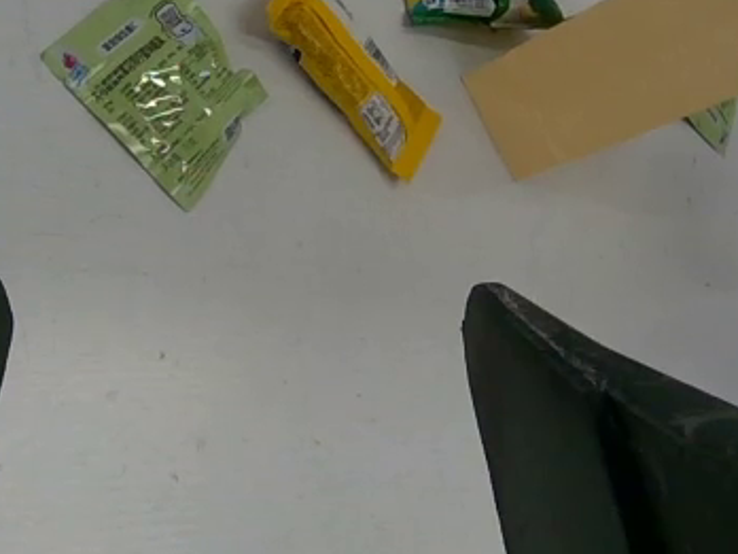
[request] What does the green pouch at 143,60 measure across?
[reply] approximately 0.099 meters
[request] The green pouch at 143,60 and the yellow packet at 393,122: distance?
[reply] approximately 0.159 meters
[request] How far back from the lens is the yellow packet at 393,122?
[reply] approximately 0.498 meters
